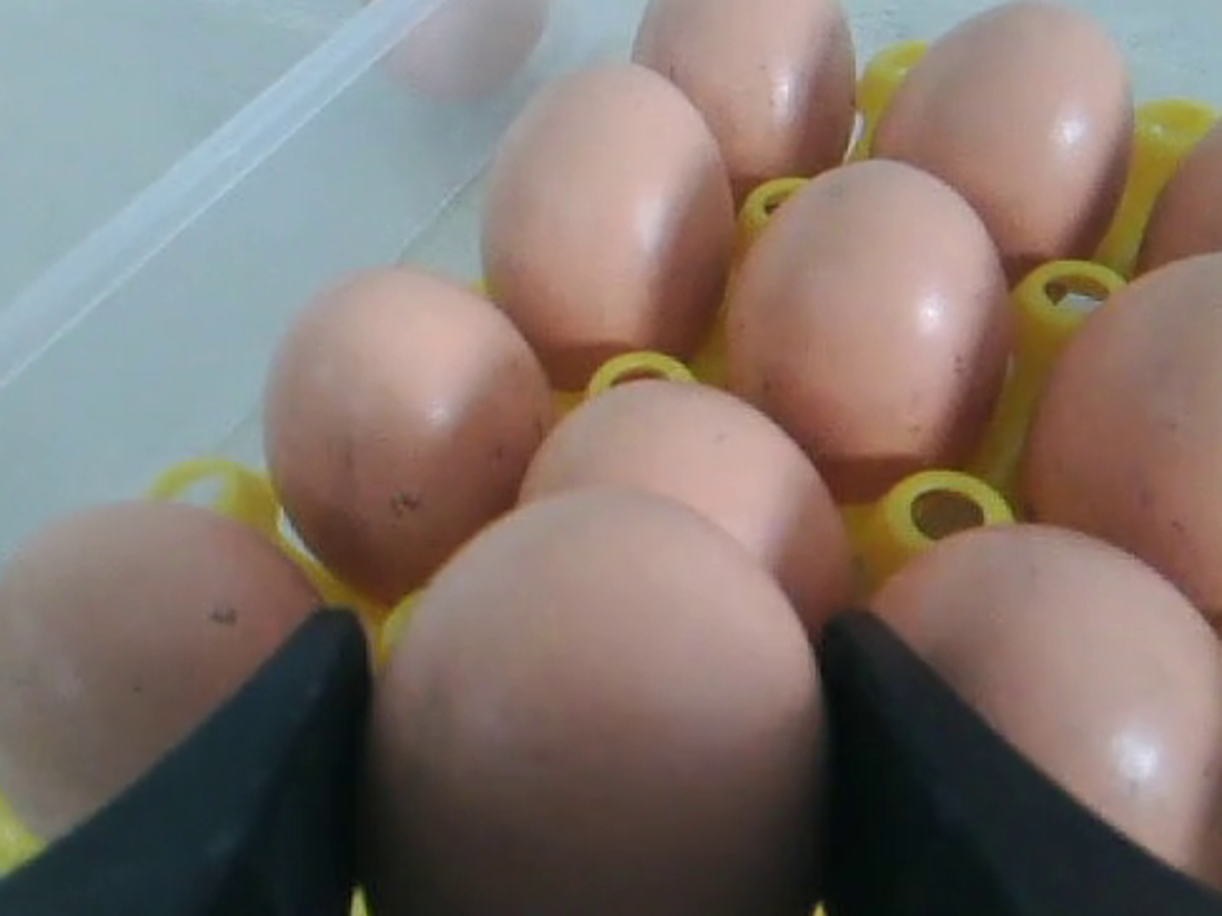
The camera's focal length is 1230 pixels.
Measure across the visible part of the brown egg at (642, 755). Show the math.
Real span ≈ 3.7 cm
Edge pixels: (367, 755), (824, 755)
Apparent span = 824 − 367 = 457 px
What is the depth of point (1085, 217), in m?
0.194
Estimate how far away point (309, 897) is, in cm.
9.7
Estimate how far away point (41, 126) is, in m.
0.327
